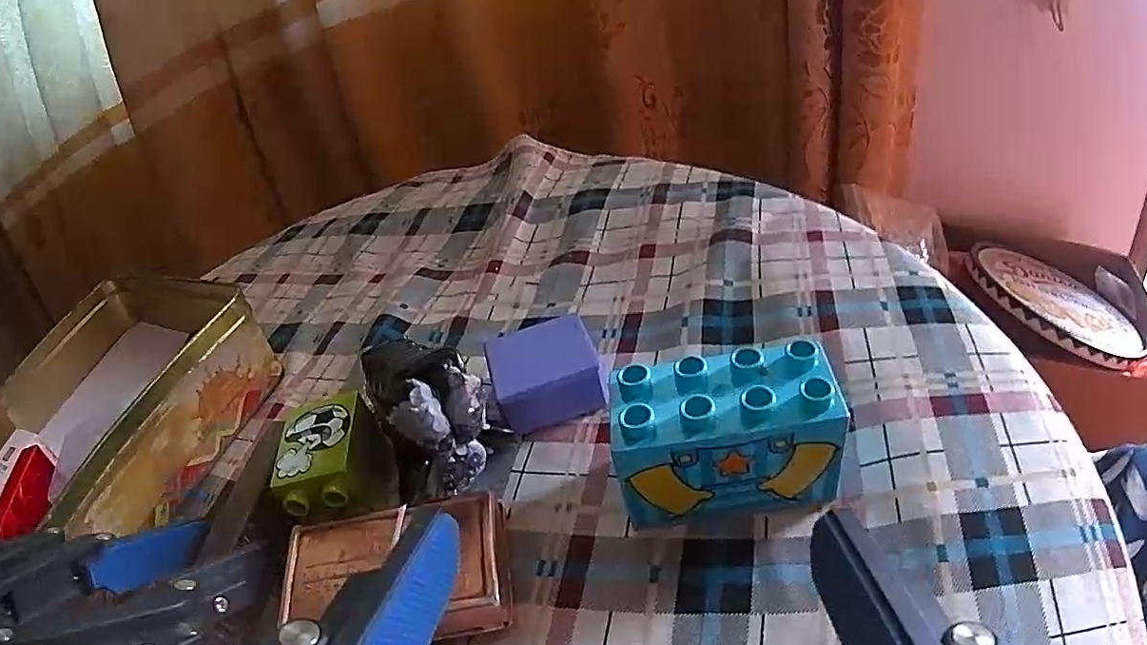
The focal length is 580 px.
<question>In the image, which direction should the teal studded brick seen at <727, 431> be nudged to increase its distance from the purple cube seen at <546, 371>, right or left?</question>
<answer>Right</answer>
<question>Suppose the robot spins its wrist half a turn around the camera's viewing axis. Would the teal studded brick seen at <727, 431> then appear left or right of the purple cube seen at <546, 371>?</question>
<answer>Left</answer>
